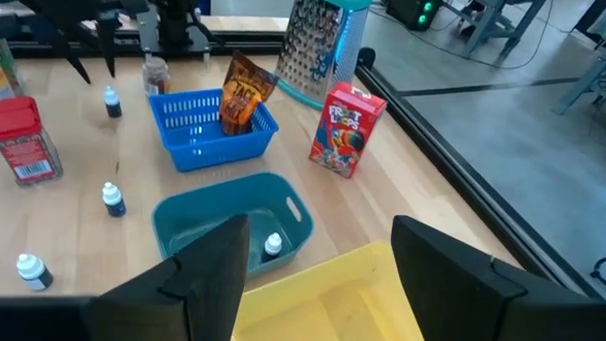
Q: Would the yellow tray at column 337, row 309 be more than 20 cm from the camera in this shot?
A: yep
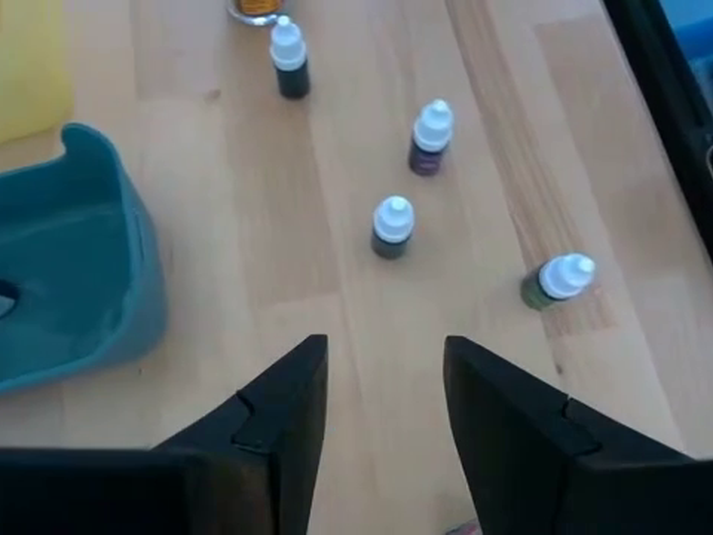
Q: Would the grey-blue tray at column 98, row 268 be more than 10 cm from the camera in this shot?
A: yep
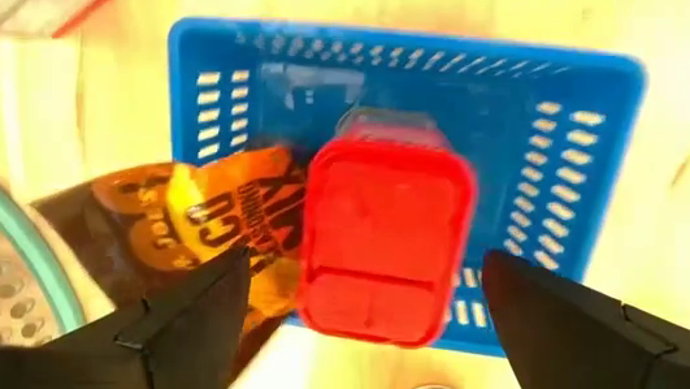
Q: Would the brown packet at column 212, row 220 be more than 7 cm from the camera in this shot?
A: yep
